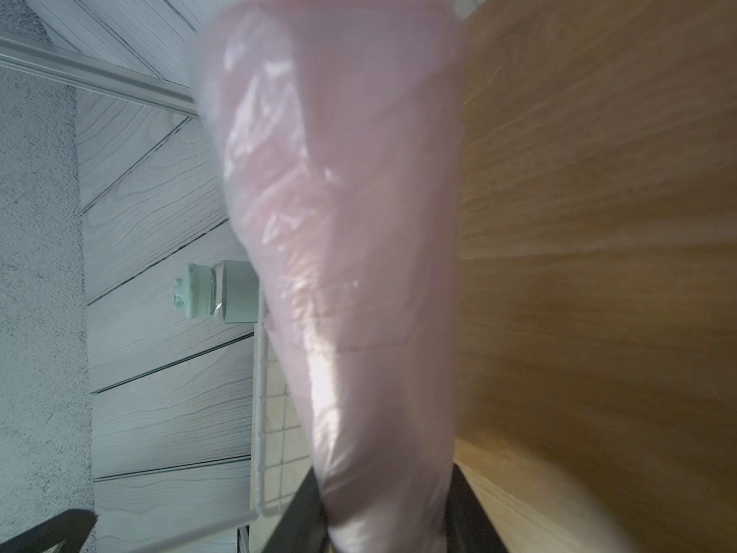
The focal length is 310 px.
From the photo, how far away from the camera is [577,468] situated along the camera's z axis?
84 mm

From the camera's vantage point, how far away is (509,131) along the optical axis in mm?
110

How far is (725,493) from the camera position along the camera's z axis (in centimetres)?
5.9

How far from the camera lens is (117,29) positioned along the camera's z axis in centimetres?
41.1

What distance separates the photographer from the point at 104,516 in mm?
494

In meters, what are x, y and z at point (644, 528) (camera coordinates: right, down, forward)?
(0.070, 0.059, 0.070)

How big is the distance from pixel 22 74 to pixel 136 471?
21.52 inches

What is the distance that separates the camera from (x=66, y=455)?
46.7 centimetres

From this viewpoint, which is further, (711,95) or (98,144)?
(98,144)

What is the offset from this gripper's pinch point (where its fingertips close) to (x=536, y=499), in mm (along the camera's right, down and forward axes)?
(48, 12, 2)

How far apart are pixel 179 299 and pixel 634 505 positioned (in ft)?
1.46

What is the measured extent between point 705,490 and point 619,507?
0.02 meters

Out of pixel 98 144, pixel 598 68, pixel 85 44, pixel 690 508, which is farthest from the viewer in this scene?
pixel 98 144

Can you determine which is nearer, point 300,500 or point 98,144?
point 300,500

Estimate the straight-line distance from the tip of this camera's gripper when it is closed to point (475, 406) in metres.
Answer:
0.04

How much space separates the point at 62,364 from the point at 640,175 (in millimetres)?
650

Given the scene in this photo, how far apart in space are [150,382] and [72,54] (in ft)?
1.42

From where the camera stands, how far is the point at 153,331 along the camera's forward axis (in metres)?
0.51

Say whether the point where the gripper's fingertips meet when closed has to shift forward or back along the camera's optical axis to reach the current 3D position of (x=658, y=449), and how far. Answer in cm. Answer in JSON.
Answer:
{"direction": "back", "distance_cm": 2.3}

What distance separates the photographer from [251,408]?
59.3 centimetres

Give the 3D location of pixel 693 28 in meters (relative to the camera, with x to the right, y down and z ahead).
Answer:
(0.074, -0.052, 0.068)

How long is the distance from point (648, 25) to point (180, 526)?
2.551 feet

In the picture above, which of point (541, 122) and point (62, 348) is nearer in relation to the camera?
point (541, 122)

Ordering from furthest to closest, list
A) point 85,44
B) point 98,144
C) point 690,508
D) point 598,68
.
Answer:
1. point 98,144
2. point 85,44
3. point 598,68
4. point 690,508

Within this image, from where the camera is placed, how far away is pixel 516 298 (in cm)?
10.4

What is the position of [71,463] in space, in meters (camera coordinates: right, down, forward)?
(-0.436, 0.258, 0.471)

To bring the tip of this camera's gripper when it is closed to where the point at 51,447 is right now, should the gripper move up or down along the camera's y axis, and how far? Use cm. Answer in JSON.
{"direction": "down", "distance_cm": 17.2}
